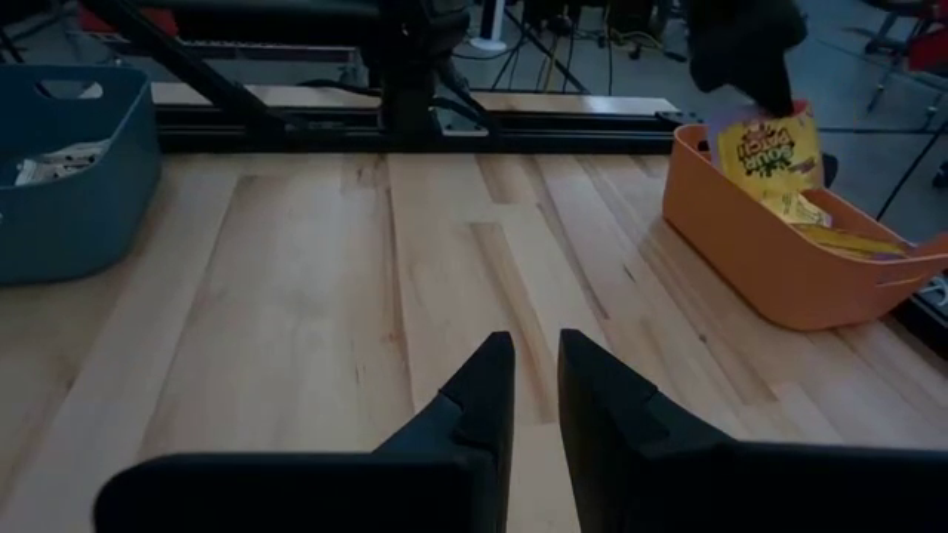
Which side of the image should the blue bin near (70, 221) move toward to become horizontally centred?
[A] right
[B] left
[A] right
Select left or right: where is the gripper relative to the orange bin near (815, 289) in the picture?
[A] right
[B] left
[B] left
